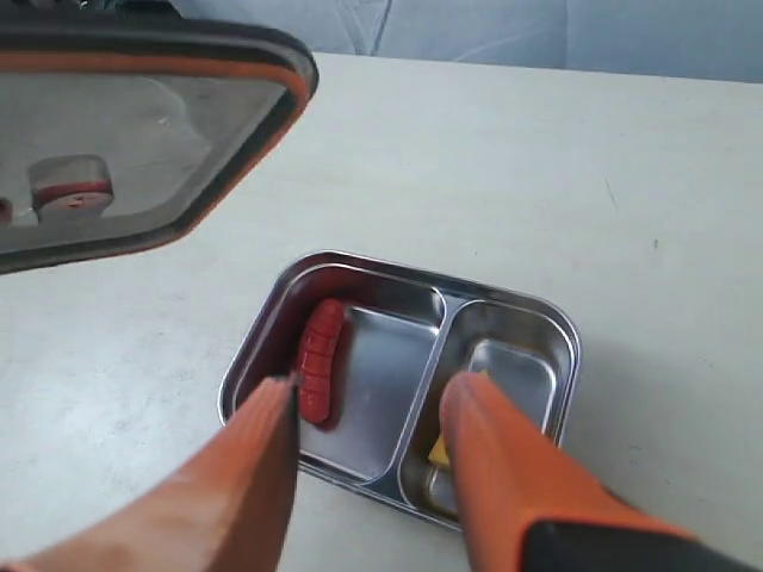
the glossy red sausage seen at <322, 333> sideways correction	3.9 cm to the left
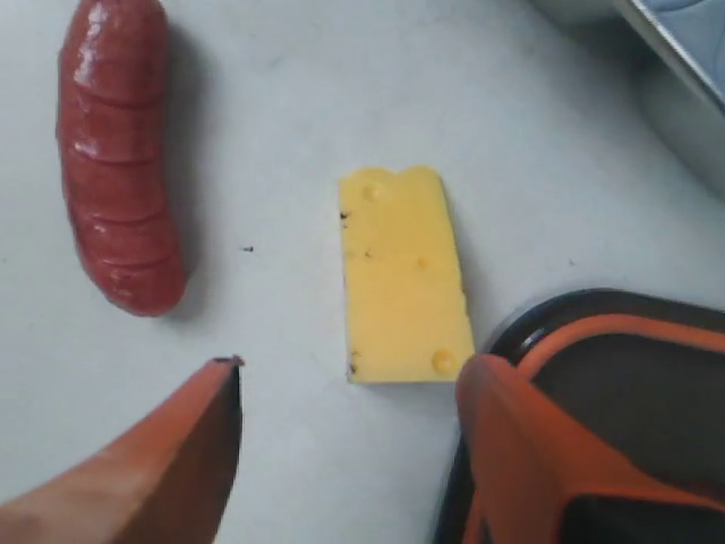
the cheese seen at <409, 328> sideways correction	1.4 cm to the right
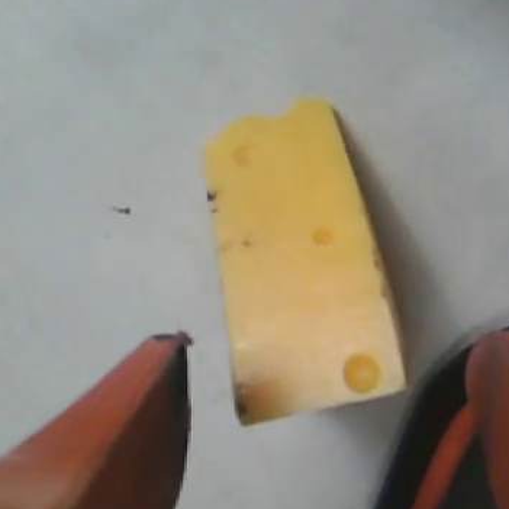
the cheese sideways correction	0.6 cm to the left
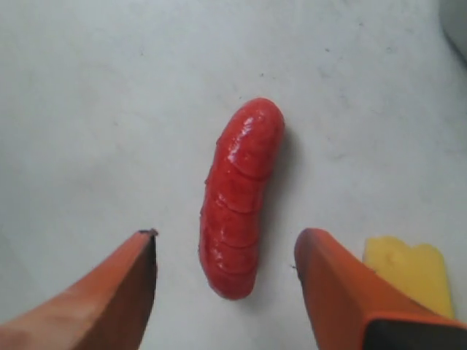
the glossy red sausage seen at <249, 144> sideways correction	0.8 cm to the right
